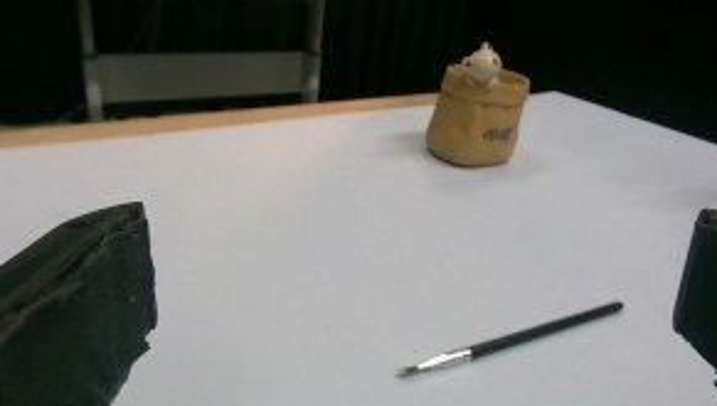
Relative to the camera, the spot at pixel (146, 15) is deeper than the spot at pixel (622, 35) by 31.0in.
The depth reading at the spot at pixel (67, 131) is 19.7in.
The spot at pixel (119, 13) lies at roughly 65.3in from the camera.
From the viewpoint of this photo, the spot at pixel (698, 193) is 19.6in away.
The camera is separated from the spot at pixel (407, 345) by 10.3in.
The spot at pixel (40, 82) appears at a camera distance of 74.8in.
